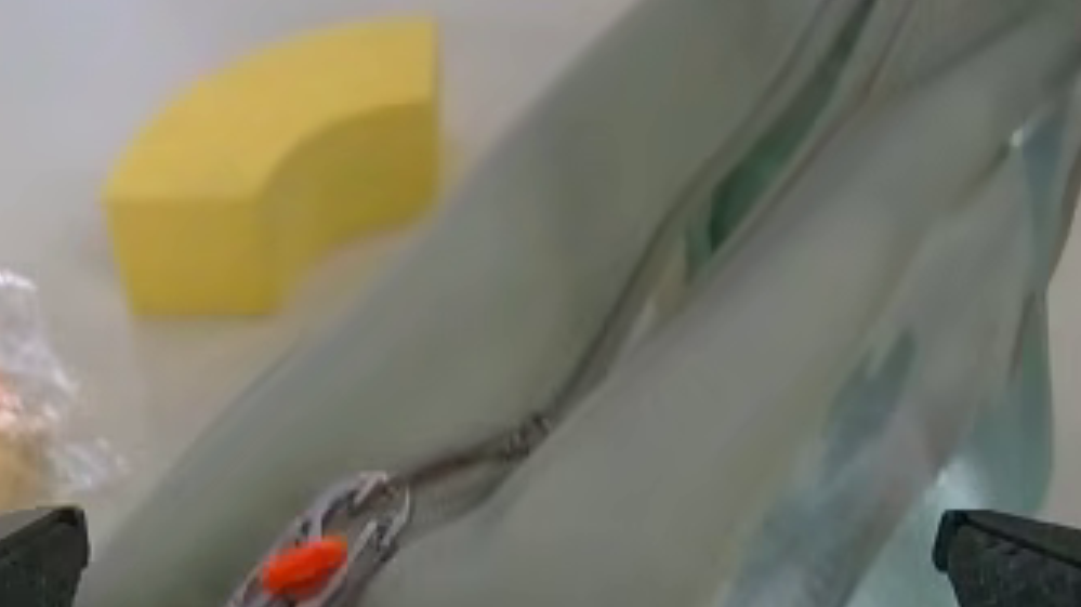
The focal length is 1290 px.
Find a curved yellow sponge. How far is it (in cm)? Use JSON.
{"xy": [293, 150], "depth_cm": 38.1}
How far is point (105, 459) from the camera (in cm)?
36.8
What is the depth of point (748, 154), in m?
0.22
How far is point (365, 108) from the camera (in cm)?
39.1
